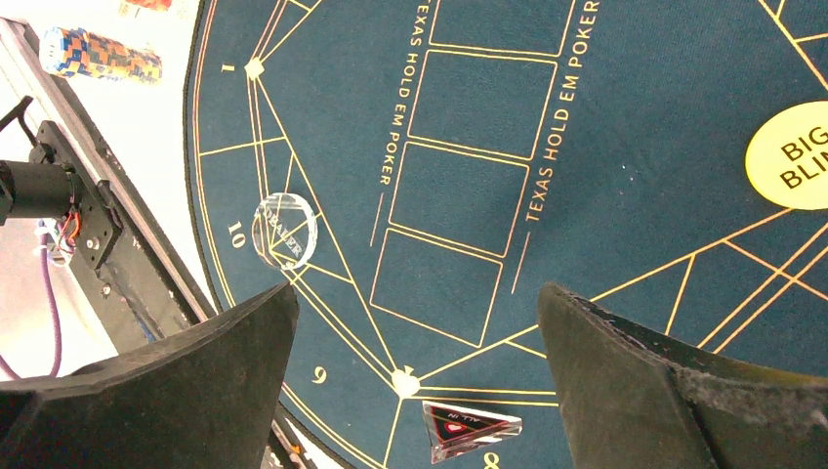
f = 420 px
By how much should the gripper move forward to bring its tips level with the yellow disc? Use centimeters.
7.7 cm

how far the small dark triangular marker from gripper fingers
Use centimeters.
14.5 cm

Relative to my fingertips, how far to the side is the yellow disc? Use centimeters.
Right 17.9 cm

